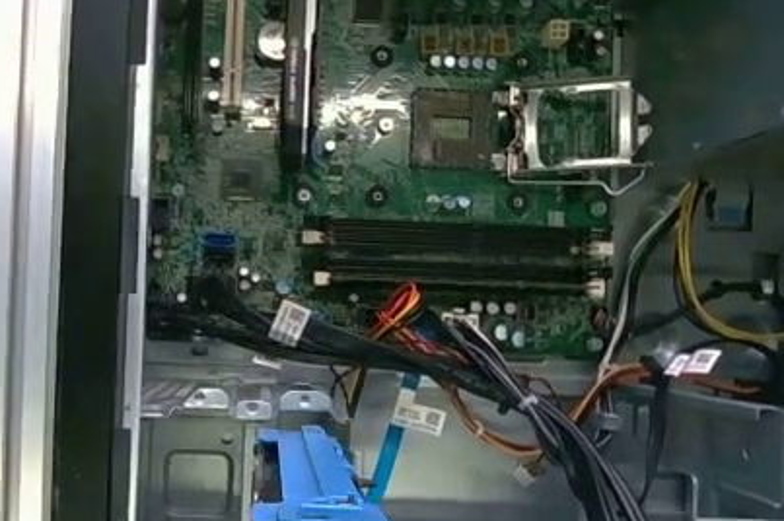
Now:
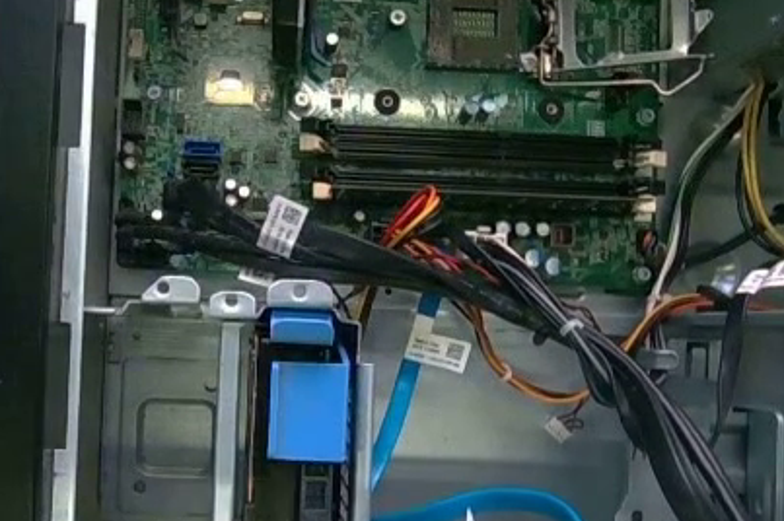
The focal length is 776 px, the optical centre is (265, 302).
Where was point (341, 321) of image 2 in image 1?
[337, 419]
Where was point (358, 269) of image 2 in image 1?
[352, 356]
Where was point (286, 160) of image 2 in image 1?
[291, 247]
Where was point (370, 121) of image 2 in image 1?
[362, 214]
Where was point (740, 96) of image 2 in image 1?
[680, 190]
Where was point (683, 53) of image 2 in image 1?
[628, 162]
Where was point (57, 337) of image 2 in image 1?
[120, 439]
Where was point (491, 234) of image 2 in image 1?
[465, 315]
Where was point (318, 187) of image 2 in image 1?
[318, 275]
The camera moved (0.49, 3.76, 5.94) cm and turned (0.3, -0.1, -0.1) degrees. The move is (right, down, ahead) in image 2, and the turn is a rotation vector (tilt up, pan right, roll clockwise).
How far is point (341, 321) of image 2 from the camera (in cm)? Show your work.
In image 1: (337, 419)
Lens distortion: small
Without the rotation = (337, 419) rotated by (-0.3, 0.1, 0.1) degrees = (338, 423)
Disparity in y = 423 - 321 = 102 px
Pixels from centre = 423 - 302 = 121 px
Depth = (focal length * move down - pixels from centre * move ahead) / disparity = (776 * 3.76 - 121 * 5.94) / 102 = (2917.76 - 718.74) / 102 = 2199.02 / 102 = 21.6 cm
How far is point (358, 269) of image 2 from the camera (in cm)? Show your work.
In image 1: (352, 356)
Lens distortion: small
Without the rotation = (352, 356) rotated by (-0.3, 0.1, 0.1) degrees = (353, 360)
Disparity in y = 360 - 269 = 91 px
Pixels from centre = 360 - 302 = 58 px
Depth = (focal length * move down - pixels from centre * move ahead) / disparity = (776 * 3.76 - 58 * 5.94) / 91 = (2917.76 - 344.52) / 91 = 2573.24 / 91 = 28.3 cm
